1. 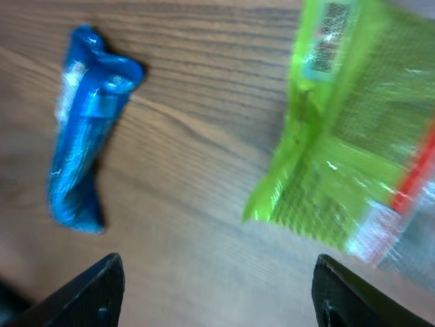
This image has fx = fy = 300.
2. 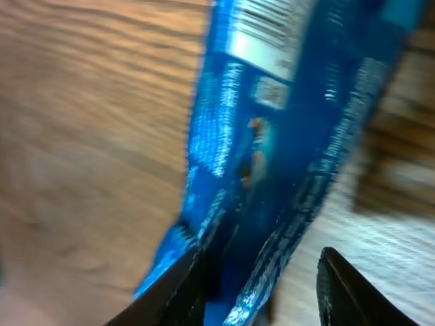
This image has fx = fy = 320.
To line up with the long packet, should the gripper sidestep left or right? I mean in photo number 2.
right
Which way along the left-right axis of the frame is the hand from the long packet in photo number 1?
left
